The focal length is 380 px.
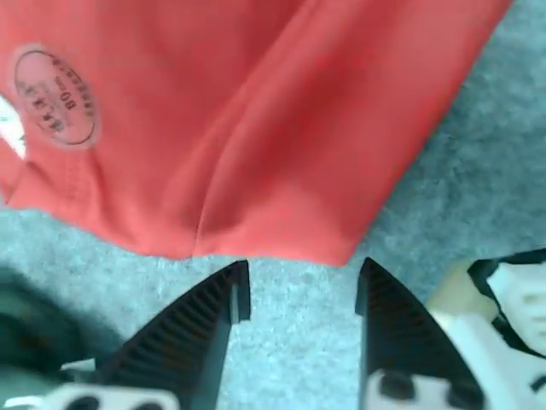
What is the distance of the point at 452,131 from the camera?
135 mm

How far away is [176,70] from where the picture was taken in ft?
0.433

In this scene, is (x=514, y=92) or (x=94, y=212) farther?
(x=94, y=212)

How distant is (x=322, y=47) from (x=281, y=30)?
1.7cm

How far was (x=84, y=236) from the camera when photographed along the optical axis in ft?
0.521

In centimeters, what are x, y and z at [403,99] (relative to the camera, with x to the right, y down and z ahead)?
(4.2, -3.4, 12.4)

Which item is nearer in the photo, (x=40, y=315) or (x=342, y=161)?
(x=342, y=161)

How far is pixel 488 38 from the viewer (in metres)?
0.124

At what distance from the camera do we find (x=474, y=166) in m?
0.138

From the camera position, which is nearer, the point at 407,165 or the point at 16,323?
the point at 407,165

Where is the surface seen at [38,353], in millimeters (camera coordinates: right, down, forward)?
(-95, 60, 158)

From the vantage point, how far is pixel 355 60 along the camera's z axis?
12.3 cm

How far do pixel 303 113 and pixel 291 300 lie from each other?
78 mm

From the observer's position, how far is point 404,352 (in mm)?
86

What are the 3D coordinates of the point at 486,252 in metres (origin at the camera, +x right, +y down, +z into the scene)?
(0.082, 0.018, 0.148)

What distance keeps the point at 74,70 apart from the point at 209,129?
0.159 feet

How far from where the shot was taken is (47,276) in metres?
0.167

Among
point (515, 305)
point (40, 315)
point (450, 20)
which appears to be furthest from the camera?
point (40, 315)

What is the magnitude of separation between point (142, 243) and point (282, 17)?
9.8 centimetres

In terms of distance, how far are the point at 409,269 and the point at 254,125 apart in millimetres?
83

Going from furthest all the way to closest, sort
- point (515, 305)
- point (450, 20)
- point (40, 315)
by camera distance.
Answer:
point (40, 315), point (515, 305), point (450, 20)

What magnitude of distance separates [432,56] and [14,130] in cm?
15.0

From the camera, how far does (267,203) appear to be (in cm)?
13.7
